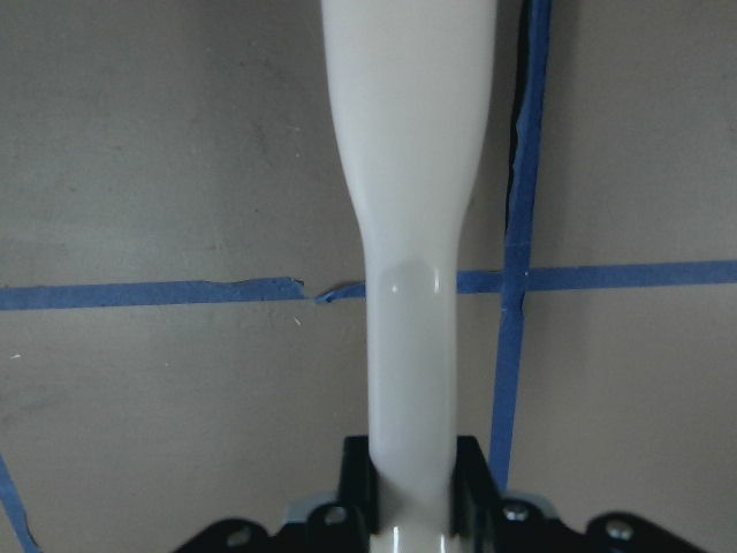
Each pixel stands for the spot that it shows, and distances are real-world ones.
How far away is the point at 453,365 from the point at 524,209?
0.270 ft

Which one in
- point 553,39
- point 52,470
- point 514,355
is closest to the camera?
point 553,39

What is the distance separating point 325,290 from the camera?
0.697ft

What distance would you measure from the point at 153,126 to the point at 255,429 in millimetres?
137

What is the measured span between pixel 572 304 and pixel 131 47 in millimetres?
186

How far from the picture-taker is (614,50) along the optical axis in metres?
0.173

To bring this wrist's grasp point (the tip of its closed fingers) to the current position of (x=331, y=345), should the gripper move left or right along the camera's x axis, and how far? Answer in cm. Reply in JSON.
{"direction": "left", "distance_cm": 2.9}

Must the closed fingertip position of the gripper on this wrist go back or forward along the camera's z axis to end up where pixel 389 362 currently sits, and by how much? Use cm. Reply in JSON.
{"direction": "back", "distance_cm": 2.6}

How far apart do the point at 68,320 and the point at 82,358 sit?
0.74 inches

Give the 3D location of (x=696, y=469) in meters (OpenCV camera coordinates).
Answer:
(0.154, 0.095, 0.255)

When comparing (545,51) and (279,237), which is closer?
(545,51)

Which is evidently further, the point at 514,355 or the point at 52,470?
the point at 52,470

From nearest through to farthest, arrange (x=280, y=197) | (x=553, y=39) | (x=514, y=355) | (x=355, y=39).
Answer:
1. (x=355, y=39)
2. (x=553, y=39)
3. (x=280, y=197)
4. (x=514, y=355)

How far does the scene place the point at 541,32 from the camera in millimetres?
170

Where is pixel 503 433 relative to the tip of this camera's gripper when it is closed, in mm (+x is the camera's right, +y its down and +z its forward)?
(48, 14, 85)

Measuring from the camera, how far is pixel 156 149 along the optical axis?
188mm

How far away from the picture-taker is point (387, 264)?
0.133 meters

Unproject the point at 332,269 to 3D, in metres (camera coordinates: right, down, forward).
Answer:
(-0.017, -0.002, 0.208)

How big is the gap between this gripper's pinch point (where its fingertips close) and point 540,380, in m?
0.095

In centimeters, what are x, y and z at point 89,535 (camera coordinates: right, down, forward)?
(-14.8, 13.6, 27.4)

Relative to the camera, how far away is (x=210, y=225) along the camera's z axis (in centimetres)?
20.1

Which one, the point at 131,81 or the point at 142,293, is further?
the point at 142,293

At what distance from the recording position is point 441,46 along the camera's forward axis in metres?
0.123

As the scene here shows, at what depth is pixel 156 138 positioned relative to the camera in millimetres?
187

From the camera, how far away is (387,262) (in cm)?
13.2

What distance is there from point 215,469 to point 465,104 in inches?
8.21

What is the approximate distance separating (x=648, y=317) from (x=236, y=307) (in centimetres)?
16.9
